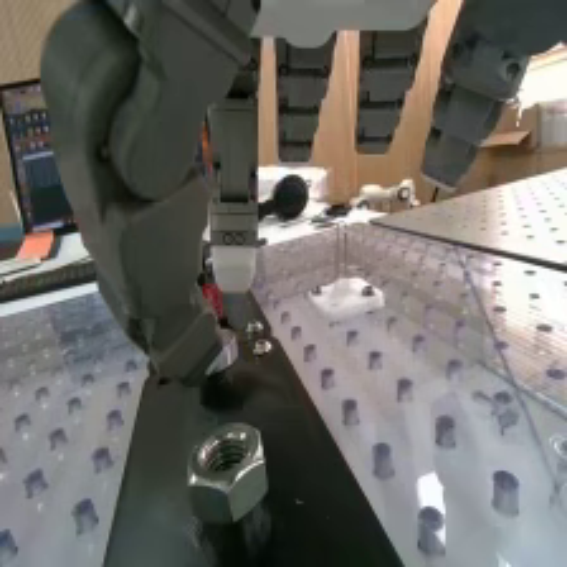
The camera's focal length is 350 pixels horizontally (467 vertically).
Out of pixel (130,365) and pixel (383,423), closest to the camera is pixel (383,423).
In this image, the depth of pixel (545,125) is roughly 254 centimetres.
From pixel (198,358) to pixel (18,49) it is 292 centimetres.
Of pixel (54,279) and pixel (18,49), the camera is farther from pixel (18,49).
Looking at pixel (515,272) and pixel (198,358), the camera sits closer to pixel (198,358).
